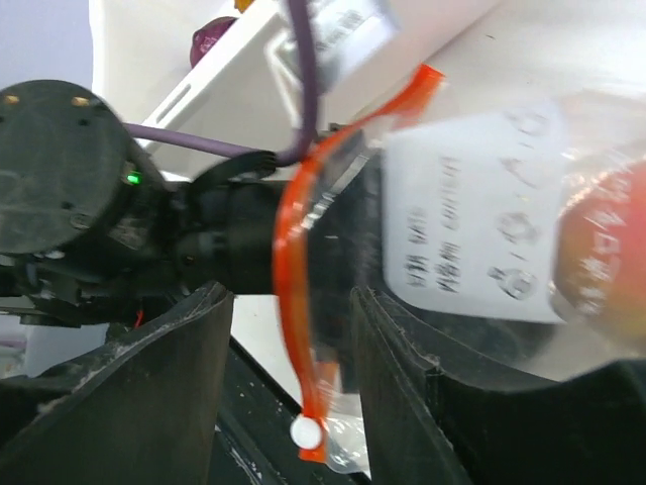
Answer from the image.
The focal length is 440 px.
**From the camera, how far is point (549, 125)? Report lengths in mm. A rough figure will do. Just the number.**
135

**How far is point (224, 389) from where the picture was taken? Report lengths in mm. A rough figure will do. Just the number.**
389

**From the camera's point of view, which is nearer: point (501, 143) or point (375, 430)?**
point (375, 430)

